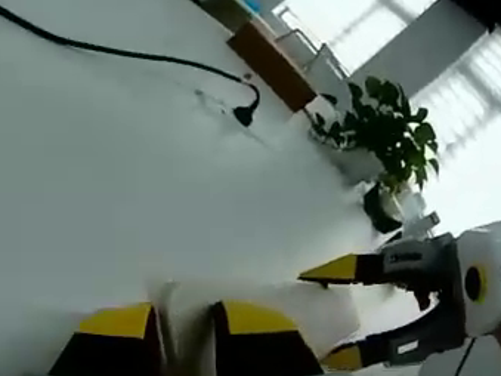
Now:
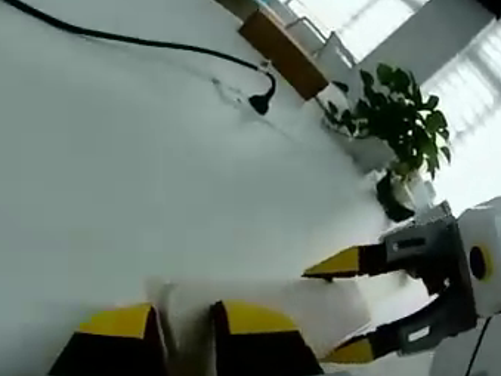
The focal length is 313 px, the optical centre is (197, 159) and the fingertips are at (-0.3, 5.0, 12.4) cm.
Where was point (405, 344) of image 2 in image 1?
[394, 355]
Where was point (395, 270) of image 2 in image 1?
[387, 281]
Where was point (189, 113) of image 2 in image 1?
[177, 124]
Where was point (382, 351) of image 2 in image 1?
[370, 361]
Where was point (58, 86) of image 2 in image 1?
[44, 96]
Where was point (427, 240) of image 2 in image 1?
[424, 256]
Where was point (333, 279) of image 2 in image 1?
[328, 284]
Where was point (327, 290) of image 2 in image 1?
[322, 295]
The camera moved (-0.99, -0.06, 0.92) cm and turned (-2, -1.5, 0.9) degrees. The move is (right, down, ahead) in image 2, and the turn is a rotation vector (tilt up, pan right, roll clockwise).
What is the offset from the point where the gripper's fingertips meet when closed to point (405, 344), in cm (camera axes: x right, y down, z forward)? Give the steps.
Same point in image 1: (394, 355)
Lens distortion: too large to triangulate
Depth: about 15.8 cm
Right of the camera: about 15.1 cm
Down from the camera: about 13.4 cm
Offset = (right, down, depth) - fingertips = (15.1, 13.4, 15.8) - (-0.3, 5.0, 12.4) = (15.4, 8.4, 3.4) cm
Is that point where the fingertips would close? no
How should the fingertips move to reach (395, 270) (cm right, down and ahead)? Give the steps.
Same point in image 1: (387, 281)
Lens distortion: too large to triangulate
Depth: about 19.9 cm
Right of the camera: about 15.7 cm
Down from the camera: about 8.8 cm
Offset = (right, down, depth) - fingertips = (15.7, 8.8, 19.9) - (-0.3, 5.0, 12.4) = (16.0, 3.8, 7.5) cm
Is that point where the fingertips would close? no
